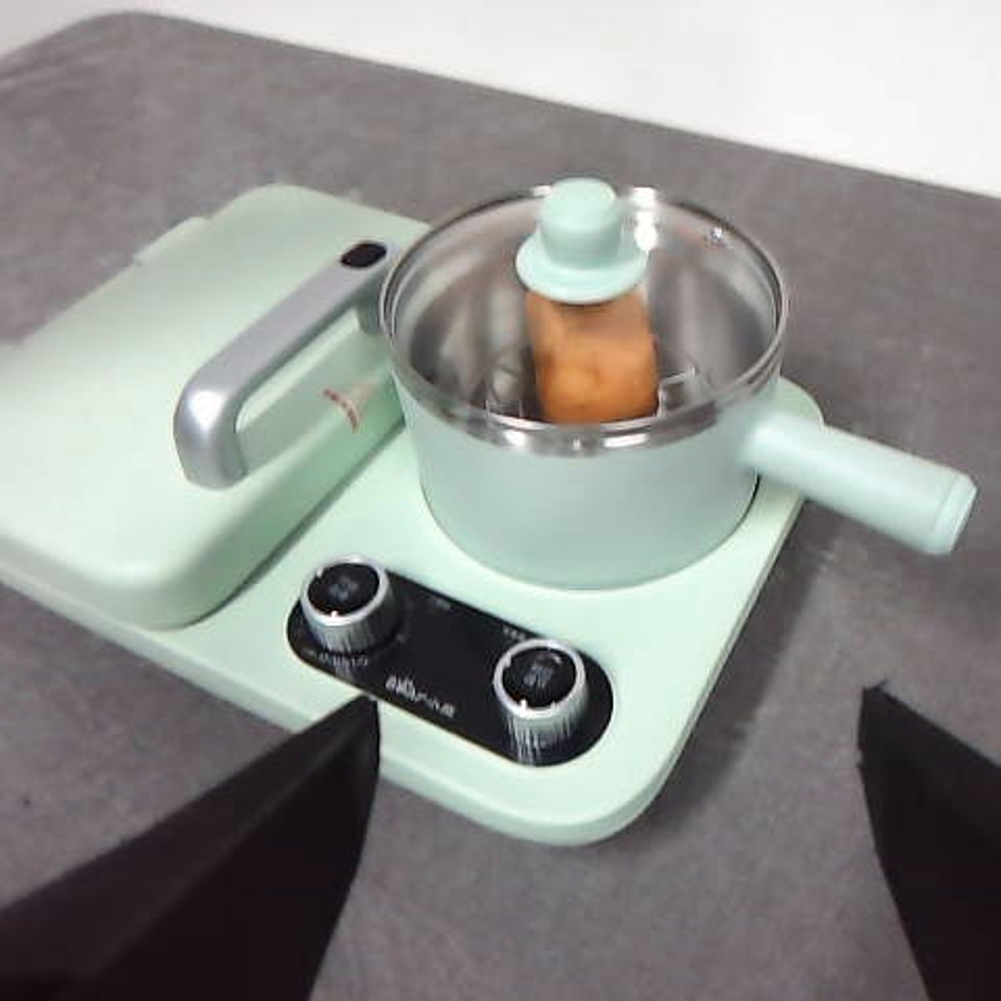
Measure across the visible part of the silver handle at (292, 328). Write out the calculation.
True size ≈ 12.7 cm
Opposite edges: (185, 469), (359, 242)
Size in pixels = sqrt((359 - 185)^2 + (469 - 242)^2) = 286 px
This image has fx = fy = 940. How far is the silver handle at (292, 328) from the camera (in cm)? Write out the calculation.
Distance = focal length * true size / size in pixels = 940 * 12.7 / 286 = 41.7 cm
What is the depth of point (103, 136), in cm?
75.1
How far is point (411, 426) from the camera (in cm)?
37.0
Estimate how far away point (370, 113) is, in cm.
77.9
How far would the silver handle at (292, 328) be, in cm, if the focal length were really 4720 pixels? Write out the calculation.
Distance = focal length * true size / size in pixels = 4720 * 12.7 / 286 = 209.6 cm
